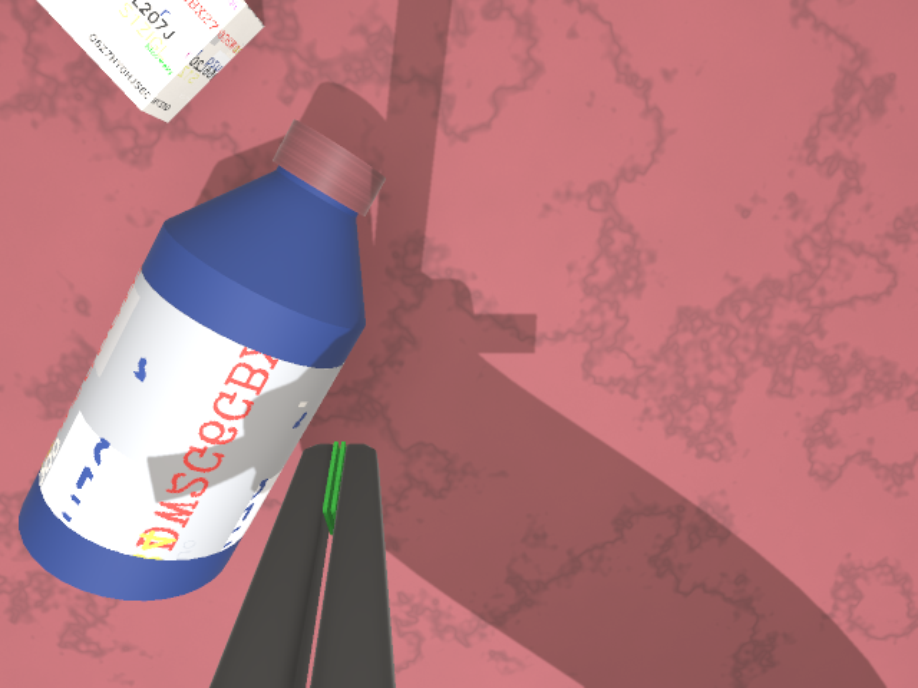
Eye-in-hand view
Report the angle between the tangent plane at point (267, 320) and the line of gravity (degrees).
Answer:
70 degrees
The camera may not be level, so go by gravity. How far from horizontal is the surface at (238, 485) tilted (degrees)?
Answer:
50 degrees
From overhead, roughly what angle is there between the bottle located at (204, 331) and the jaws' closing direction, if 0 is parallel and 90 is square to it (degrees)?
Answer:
59 degrees
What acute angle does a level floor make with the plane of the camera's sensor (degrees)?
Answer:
11 degrees
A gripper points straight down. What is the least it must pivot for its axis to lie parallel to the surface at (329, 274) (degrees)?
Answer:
36 degrees
